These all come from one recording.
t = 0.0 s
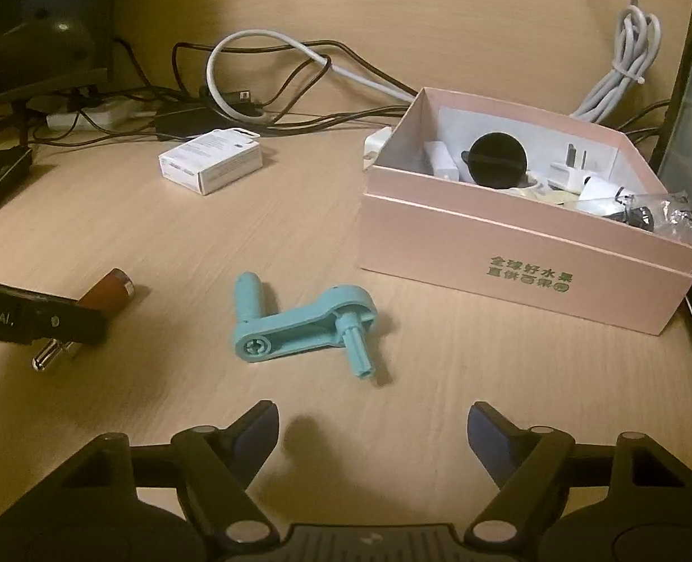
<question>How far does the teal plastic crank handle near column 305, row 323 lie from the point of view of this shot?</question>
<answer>18.8 cm</answer>
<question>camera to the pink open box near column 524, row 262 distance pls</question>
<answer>21.4 cm</answer>
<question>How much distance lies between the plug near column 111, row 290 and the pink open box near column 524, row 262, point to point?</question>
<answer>22.5 cm</answer>
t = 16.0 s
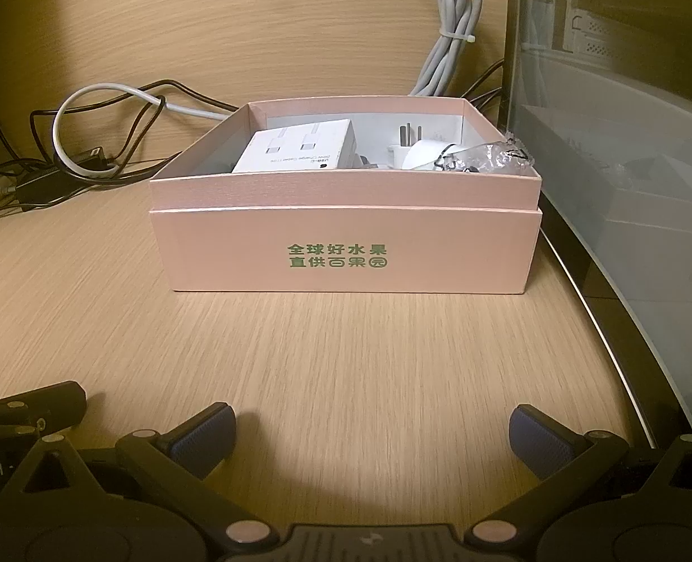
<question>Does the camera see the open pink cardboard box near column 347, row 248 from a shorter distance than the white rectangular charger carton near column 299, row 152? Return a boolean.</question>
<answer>true</answer>
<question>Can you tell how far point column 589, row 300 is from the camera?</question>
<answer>17.9 cm</answer>
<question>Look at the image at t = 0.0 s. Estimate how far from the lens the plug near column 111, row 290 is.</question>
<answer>21.1 cm</answer>
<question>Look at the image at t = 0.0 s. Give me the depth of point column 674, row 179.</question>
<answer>26.1 cm</answer>
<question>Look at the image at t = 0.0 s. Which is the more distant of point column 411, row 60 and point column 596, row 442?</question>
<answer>point column 411, row 60</answer>
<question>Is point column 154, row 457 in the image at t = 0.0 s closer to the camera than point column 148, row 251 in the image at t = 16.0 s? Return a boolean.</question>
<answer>true</answer>
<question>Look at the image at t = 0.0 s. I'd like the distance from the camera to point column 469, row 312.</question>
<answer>22.4 cm</answer>
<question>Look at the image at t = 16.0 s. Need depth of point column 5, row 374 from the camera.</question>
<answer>17.6 cm</answer>
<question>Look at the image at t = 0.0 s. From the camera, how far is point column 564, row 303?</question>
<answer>22.1 cm</answer>
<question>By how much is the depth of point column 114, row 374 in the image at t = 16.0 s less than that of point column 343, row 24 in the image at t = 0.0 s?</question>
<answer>21.1 cm</answer>
